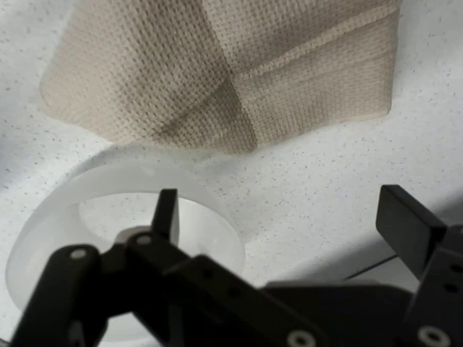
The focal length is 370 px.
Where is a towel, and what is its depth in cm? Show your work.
Location: (225, 67)
Opposite edges: (47, 67), (394, 67)
Apparent size = 394 - 47 = 347 px
Real size: about 29.8 cm
Distance = focal length * real size / apparent size = 370 * 29.8 / 347 = 31.8 cm
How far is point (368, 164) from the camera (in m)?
0.424
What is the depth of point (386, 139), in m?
0.405
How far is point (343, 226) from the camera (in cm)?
48.2
